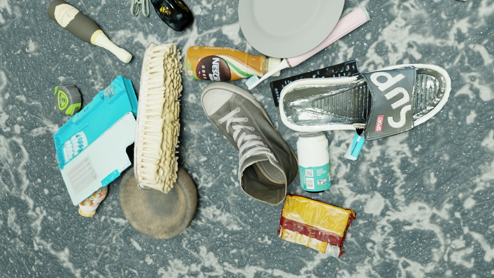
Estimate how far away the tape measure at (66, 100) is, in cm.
75.4
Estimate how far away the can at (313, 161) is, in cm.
62.5
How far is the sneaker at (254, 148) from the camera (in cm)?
61.1
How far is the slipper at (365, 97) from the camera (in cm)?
56.1
